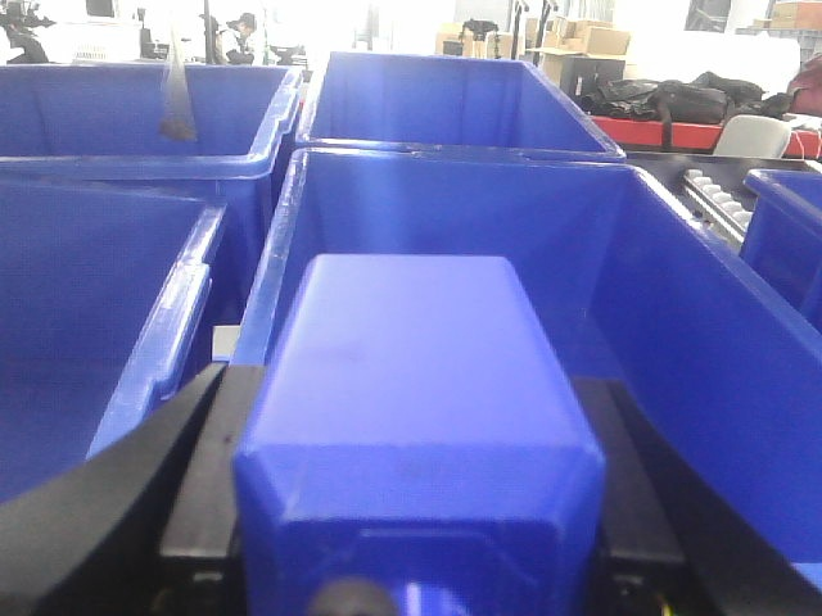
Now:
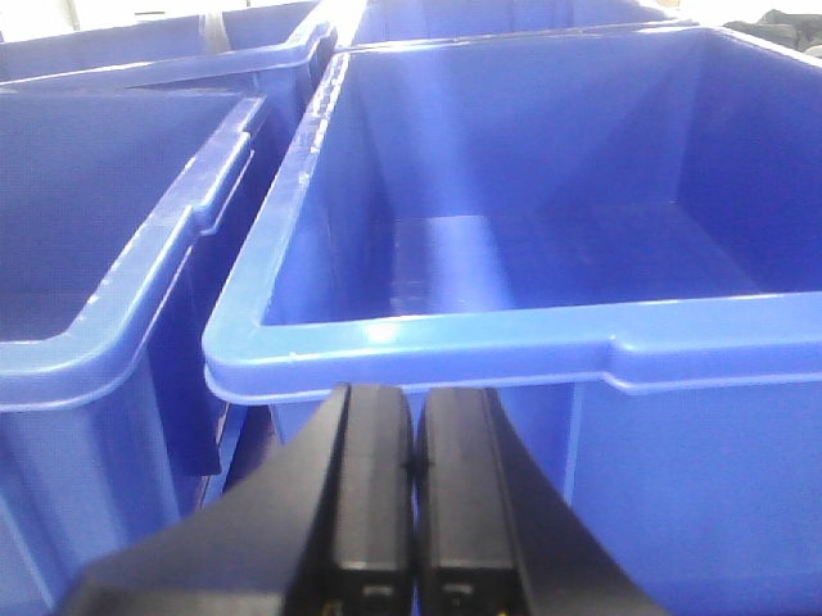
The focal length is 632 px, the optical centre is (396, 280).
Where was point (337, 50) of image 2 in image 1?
[298, 144]
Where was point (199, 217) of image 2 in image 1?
[162, 385]
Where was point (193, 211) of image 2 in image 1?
[156, 382]
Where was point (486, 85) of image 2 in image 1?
[432, 193]
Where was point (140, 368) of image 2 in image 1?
hidden
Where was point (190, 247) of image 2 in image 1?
hidden
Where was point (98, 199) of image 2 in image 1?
[51, 279]
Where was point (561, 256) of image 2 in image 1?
hidden
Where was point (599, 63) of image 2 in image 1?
[533, 187]
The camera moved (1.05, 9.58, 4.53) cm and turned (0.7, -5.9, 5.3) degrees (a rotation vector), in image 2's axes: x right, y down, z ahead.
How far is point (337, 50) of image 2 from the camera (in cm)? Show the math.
In image 1: (298, 144)
Lens distortion: small
Corrected for the turn = (298, 144) rotated by (-0.7, 5.9, -5.3) degrees = (352, 160)
Shift in y = 160 - 50 = 110 px
Pixels from centre = 160 - 280 = -120 px
Depth = (focal length * move down - pixels from centre * move ahead) / shift = (632 * 9.58 - (-120) * 4.53) / 110 = (6054.56 - (-543.6)) / 110 = 6598.16 / 110 = 60.0 cm
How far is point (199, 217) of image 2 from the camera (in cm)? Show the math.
In image 1: (162, 385)
Lens distortion: small
Corrected for the turn = (162, 385) rotated by (-0.7, 5.9, -5.3) degrees = (244, 407)
Shift in y = 407 - 217 = 190 px
Pixels from centre = 407 - 280 = 127 px
Depth = (focal length * move down - pixels from centre * move ahead) / shift = (632 * 9.58 - 127 * 4.53) / 190 = (6054.56 - 575.31) / 190 = 5479.25 / 190 = 28.8 cm
